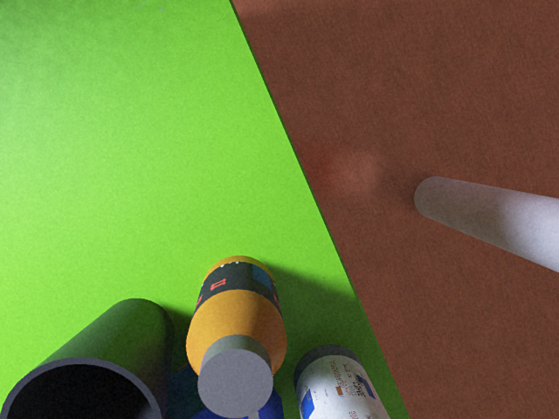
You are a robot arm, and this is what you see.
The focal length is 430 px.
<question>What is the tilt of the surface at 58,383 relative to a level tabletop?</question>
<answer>84 deg.</answer>
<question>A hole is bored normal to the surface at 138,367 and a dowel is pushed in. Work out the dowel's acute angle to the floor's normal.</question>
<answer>84 deg.</answer>
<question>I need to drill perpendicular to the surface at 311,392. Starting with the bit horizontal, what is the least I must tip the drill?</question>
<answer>0 deg.</answer>
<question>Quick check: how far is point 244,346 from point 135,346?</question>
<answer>6.3 cm.</answer>
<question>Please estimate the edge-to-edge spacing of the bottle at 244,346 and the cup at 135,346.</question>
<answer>1.5 cm.</answer>
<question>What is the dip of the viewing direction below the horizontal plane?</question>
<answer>80 deg.</answer>
